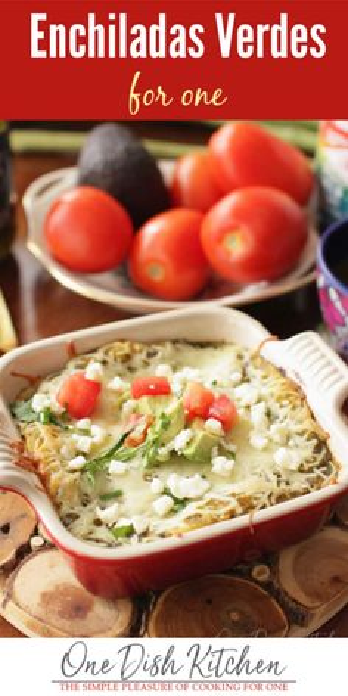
To grasp the diced tomato topping near (78, 395), what opening width is needed? Tell me briefly.
Answer: It measures about 1.9 centimeters.
To grasp the ripe red tomato near (254, 235), what opening width is needed? Tell me briefly.
Answer: It measures about 6.1 centimeters.
what is distance of the diced tomato topping near (78, 395) to the camera
Tell me briefly.
Answer: The camera is 73.8 centimeters from the diced tomato topping near (78, 395).
Guess how far the ripe red tomato near (254, 235) is from the lens. Tell me briefly.
Answer: Roughly 86.6 centimeters.
Can you see whether the dark green avocado near (123, 171) or the crumbled feta cheese near (188, 485) is farther from the camera? Tell me briefly.
Answer: The dark green avocado is the farther one.
Give me a length estimate for the crumbled feta cheese near (188, 485). Tell me briefly.
Answer: It's about 1.9 centimeters long.
